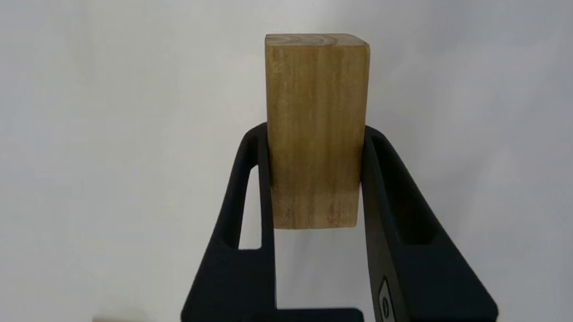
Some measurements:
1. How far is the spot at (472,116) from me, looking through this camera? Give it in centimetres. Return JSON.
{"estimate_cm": 18.4}
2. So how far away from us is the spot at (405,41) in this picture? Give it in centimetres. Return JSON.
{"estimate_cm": 17.7}
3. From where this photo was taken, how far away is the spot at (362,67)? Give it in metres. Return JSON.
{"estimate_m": 0.100}
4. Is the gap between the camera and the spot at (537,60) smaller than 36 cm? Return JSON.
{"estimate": true}
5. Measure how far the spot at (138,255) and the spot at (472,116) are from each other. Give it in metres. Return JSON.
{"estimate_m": 0.208}
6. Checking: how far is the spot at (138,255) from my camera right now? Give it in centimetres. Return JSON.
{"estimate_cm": 22.5}
